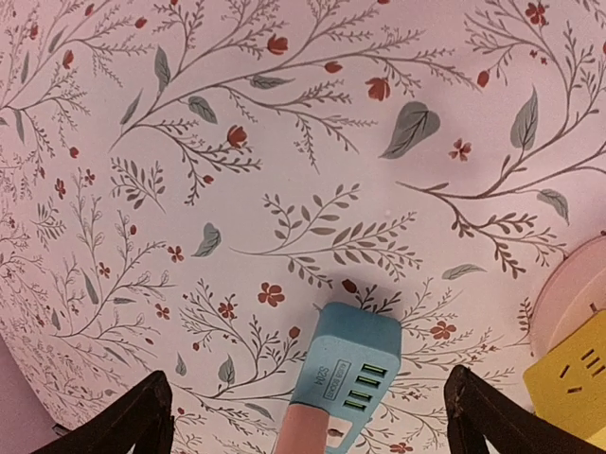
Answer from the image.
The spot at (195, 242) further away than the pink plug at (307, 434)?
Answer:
Yes
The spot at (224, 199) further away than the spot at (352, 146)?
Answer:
Yes
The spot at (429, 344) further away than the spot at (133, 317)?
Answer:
No
